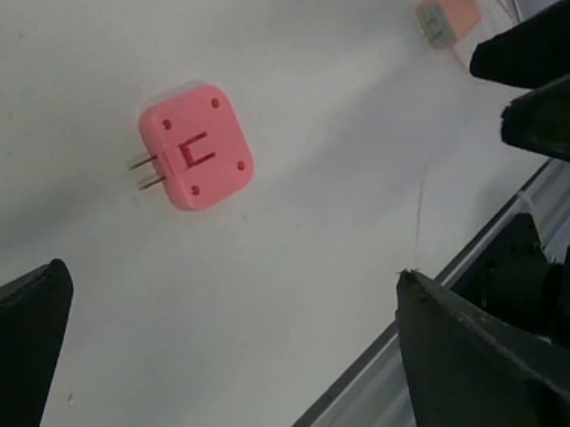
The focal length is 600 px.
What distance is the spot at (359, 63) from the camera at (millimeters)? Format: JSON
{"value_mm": 455}

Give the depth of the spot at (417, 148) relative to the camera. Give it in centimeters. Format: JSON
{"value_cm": 49.6}

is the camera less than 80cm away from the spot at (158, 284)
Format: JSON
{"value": true}

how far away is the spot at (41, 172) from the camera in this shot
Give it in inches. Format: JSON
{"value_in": 11.6}

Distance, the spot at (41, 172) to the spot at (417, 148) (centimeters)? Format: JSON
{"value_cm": 30.9}

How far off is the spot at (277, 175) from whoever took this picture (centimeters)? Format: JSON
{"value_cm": 39.5}

